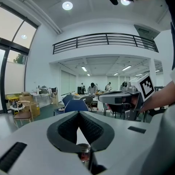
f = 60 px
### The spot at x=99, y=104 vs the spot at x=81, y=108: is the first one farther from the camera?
Yep.

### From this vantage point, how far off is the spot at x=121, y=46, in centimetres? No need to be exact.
Approx. 226 cm.

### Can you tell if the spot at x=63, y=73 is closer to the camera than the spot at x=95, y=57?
Nope.

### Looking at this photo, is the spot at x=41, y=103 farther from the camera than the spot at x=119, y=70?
Nope.

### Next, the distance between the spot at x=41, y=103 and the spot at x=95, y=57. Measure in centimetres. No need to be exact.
Approx. 416 cm.

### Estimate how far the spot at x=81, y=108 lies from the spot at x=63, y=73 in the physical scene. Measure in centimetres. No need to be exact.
Approx. 505 cm.

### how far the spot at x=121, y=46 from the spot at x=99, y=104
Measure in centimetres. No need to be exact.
Approx. 337 cm.

